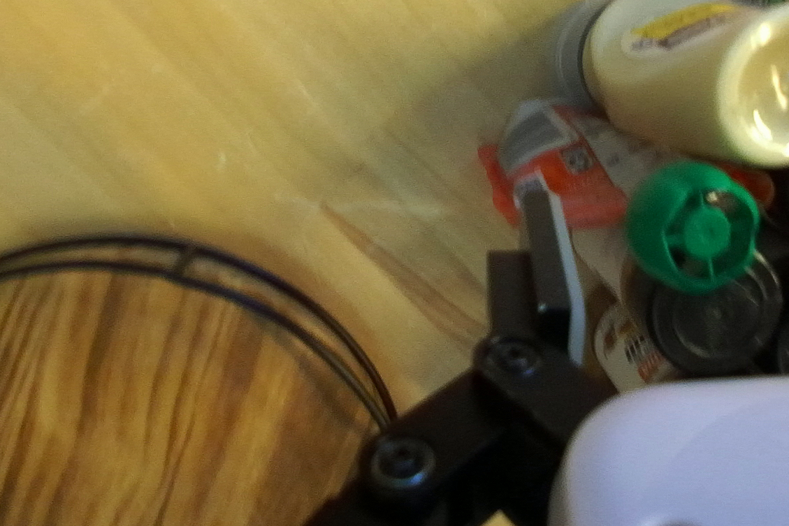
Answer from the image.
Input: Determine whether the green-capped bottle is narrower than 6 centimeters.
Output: yes
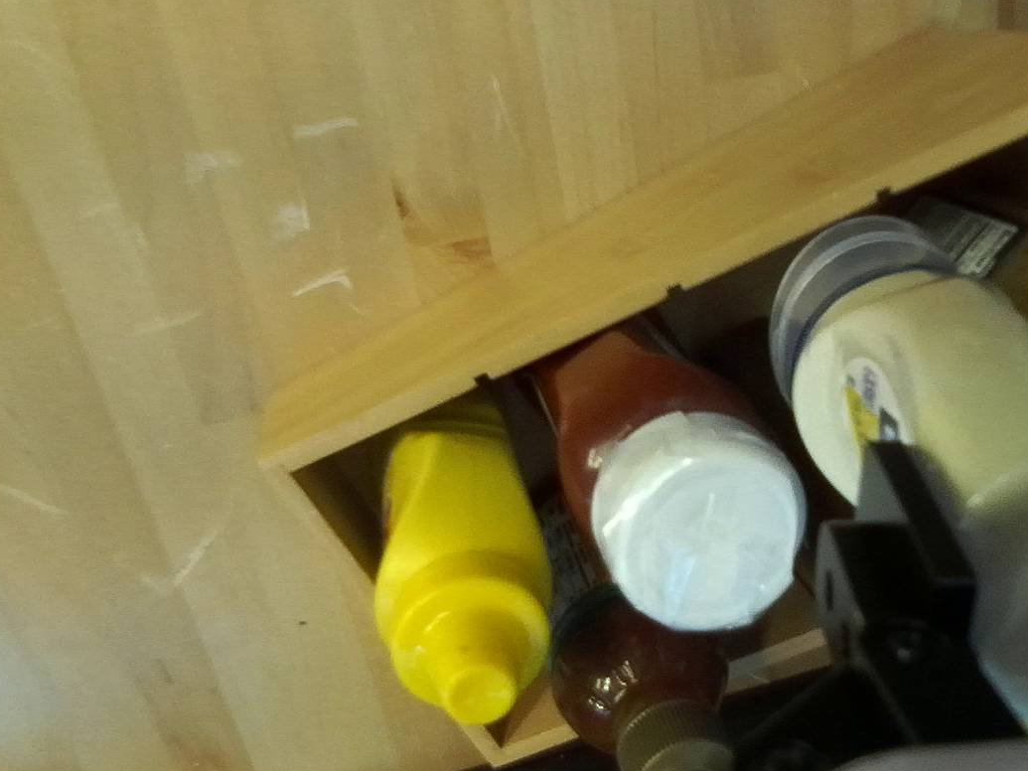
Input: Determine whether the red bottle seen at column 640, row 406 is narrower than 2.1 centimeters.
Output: no
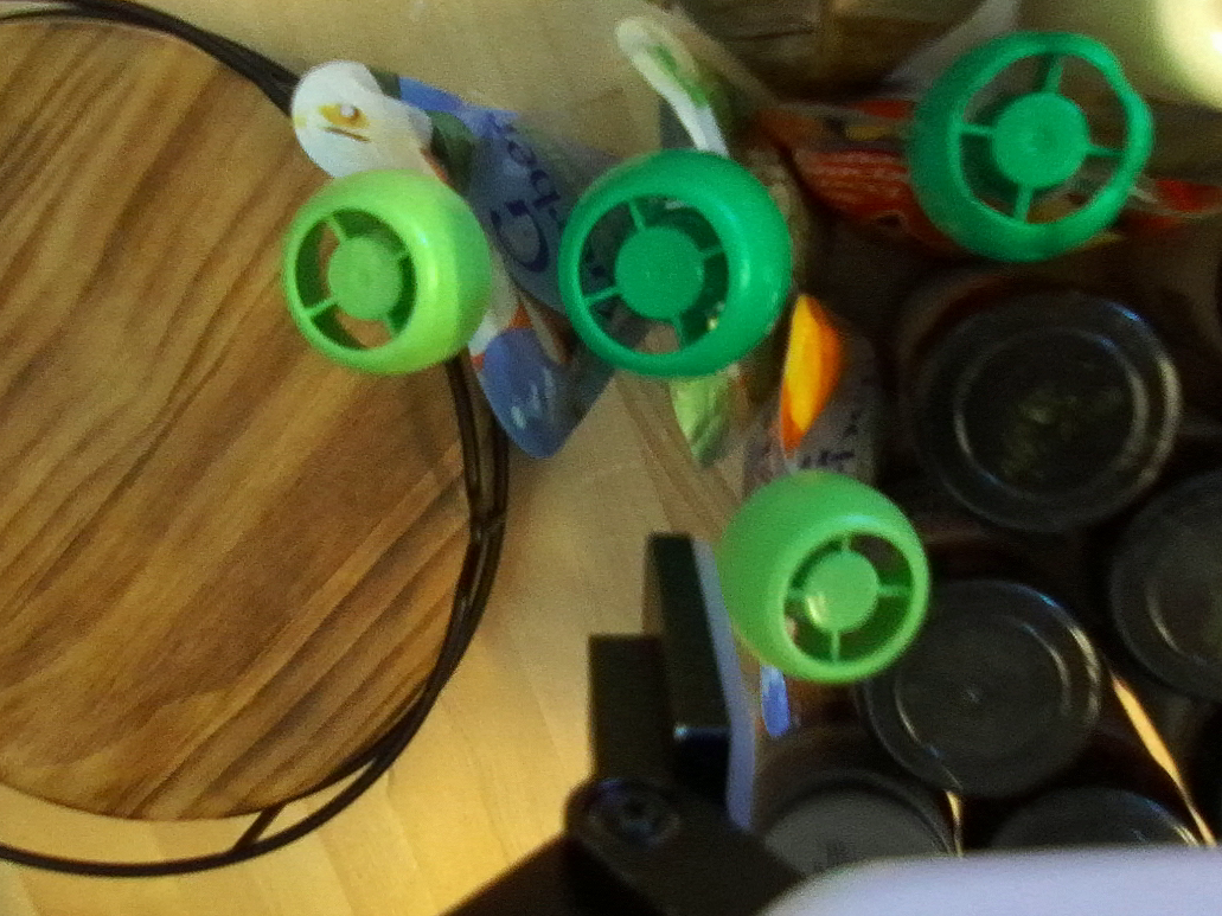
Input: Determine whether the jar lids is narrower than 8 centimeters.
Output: yes
